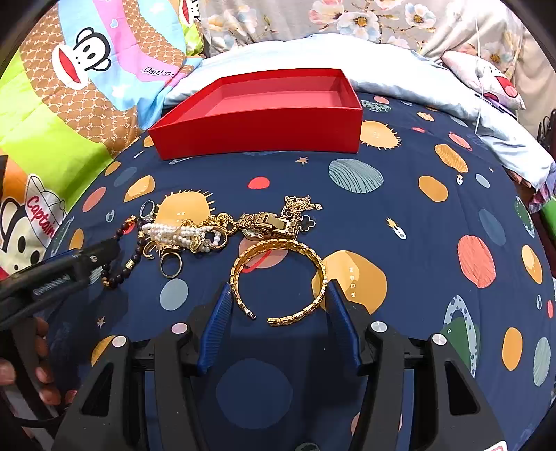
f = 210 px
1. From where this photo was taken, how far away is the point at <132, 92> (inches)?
13.6 inches.
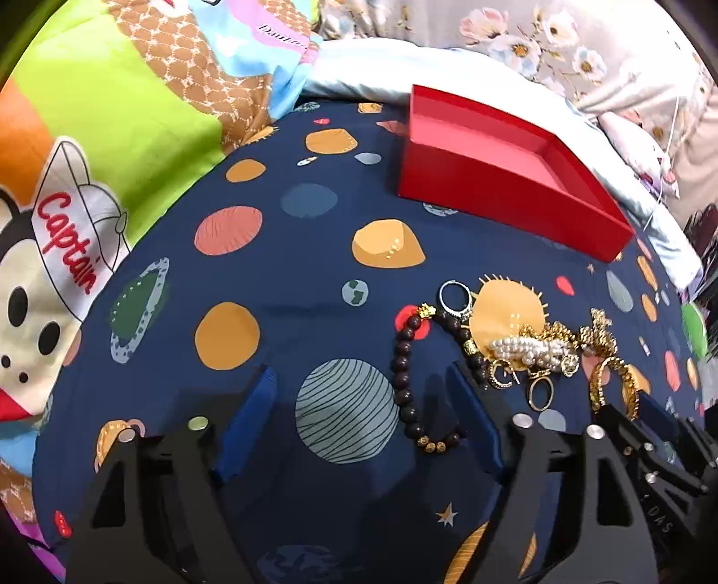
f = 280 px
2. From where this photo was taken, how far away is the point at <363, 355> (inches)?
5.1 inches.
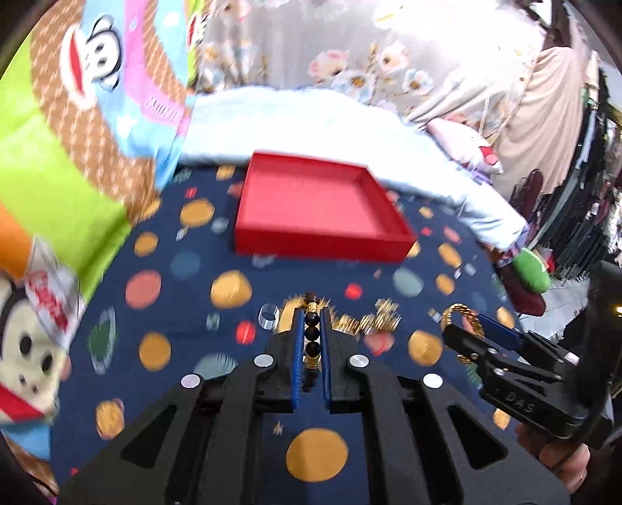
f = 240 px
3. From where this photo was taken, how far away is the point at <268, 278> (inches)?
10.9 inches.
